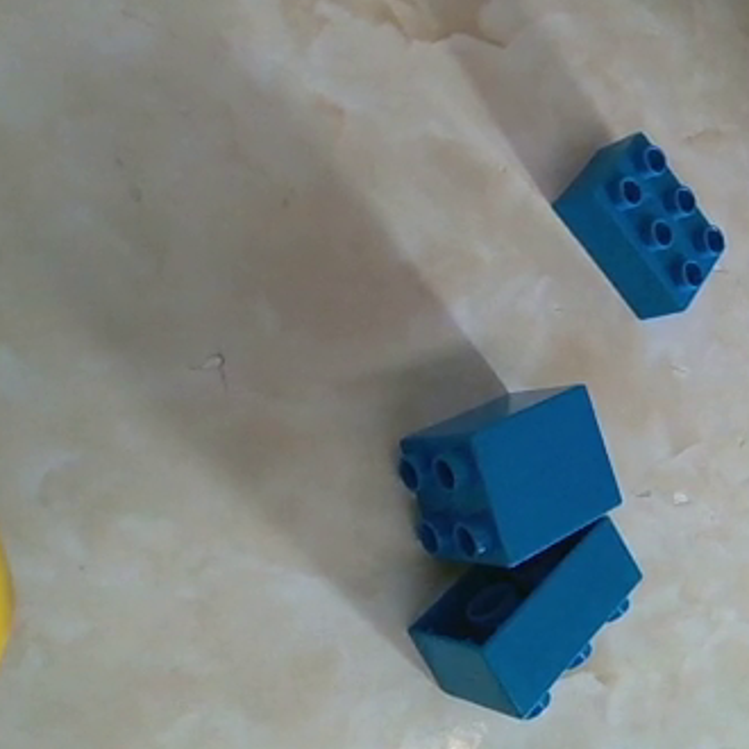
With x increasing toward the image's left edge, which of the blue lego at (638, 223) or the blue brick at (502, 634) has the smaller x? Answer: the blue lego
Which half, top or bottom, does the blue brick at (502, 634) occupy after the frame is given a three-quarter turn anticlockwise? Answer: bottom
If I slice the image with a vertical cut through the gripper, which piece, left or right, would not contain the blue lego at (638, 223)? Answer: left
